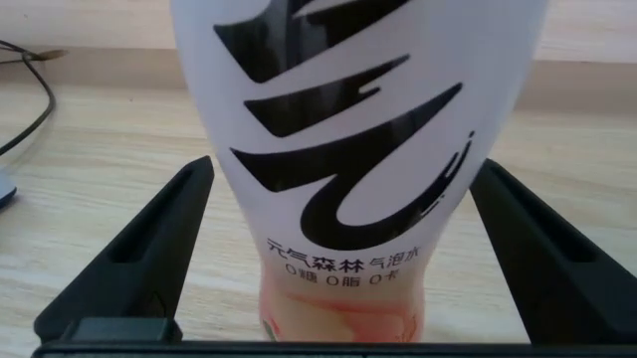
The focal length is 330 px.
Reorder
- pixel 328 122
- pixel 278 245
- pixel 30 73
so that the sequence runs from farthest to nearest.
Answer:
pixel 30 73 → pixel 278 245 → pixel 328 122

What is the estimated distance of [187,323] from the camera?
17.7 cm

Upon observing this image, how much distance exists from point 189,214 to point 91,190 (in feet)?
0.709

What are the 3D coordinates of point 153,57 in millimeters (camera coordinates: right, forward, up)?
(-242, 477, 180)

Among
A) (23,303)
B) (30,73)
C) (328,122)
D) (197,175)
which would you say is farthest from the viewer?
(30,73)

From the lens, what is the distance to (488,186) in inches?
4.20

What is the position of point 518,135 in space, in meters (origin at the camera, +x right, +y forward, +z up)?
(0.188, 0.303, 0.041)

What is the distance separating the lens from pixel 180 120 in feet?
1.118

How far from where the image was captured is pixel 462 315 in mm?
179

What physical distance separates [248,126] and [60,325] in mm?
52

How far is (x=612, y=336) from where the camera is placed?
0.062m

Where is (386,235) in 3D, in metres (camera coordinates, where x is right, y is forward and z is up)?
(0.016, 0.073, -0.013)

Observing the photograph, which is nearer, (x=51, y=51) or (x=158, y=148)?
(x=158, y=148)

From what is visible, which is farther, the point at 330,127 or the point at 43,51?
the point at 43,51

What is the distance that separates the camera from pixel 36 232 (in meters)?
0.228

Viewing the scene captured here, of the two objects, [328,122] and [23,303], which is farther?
[23,303]

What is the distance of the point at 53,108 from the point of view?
36.8 centimetres

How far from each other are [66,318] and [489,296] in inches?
7.74

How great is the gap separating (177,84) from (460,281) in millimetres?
383

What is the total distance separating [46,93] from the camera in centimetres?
39.9

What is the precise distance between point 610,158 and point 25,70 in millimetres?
696

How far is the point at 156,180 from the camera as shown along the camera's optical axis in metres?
0.268

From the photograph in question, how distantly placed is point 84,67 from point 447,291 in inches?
21.13
